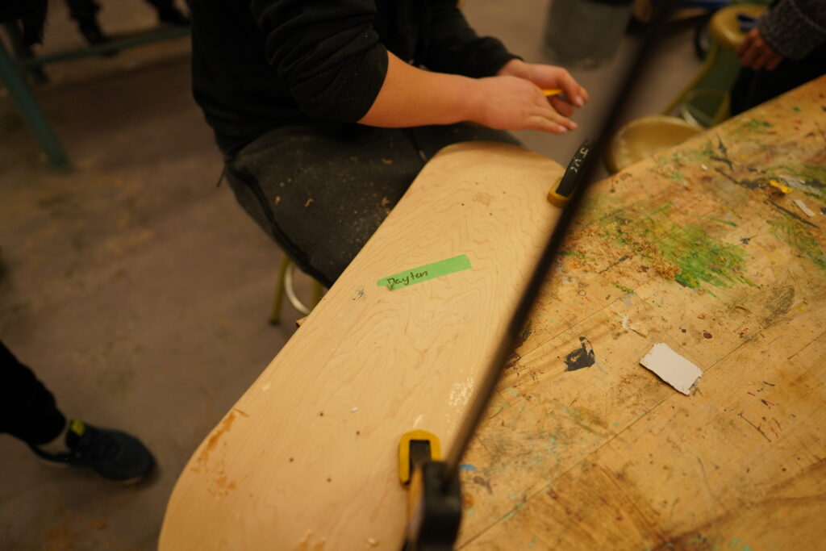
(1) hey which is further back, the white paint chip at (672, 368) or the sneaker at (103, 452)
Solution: sneaker
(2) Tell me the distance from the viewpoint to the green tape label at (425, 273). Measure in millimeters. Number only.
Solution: 675
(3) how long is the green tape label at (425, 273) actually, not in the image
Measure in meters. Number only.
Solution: 0.120
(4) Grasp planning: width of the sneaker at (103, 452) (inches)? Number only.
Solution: 3.5
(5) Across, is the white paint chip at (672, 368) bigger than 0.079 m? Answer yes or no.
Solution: no
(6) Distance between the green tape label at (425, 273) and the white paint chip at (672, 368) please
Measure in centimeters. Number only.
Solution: 30.5
